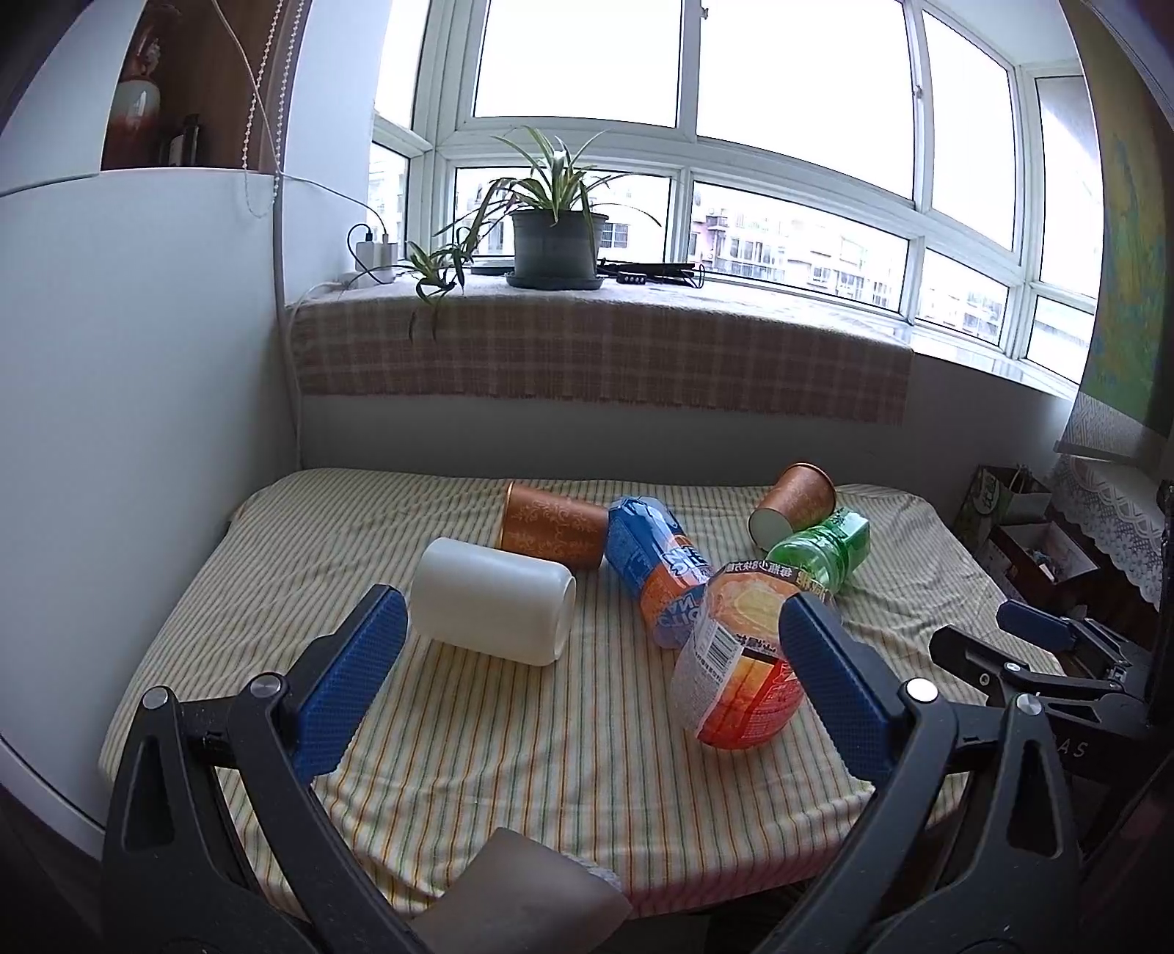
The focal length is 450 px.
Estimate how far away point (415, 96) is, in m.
0.859
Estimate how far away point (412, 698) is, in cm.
25.0
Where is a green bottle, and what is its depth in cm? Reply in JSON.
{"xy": [833, 548], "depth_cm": 32.3}
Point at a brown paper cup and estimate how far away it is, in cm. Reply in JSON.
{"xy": [544, 525], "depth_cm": 35.0}
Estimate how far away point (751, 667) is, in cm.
20.8
